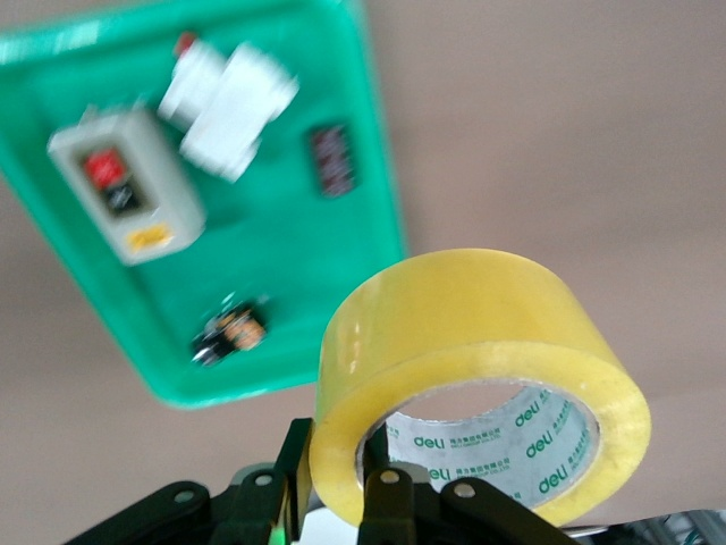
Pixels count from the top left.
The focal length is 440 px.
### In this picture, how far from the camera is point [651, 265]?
About 43.7 centimeters

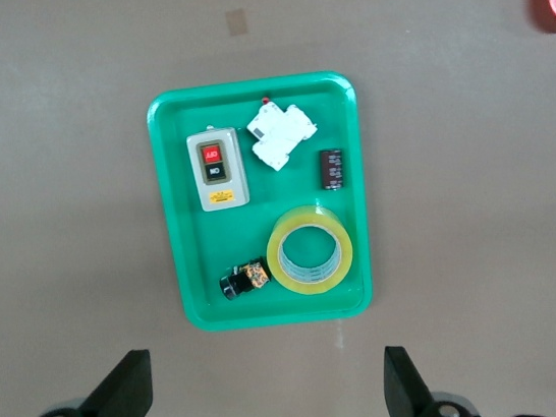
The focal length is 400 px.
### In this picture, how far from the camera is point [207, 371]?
About 61.5 centimeters

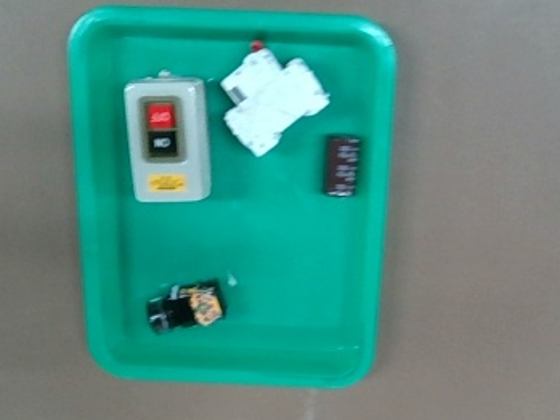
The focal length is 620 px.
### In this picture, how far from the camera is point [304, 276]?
About 57.8 centimeters

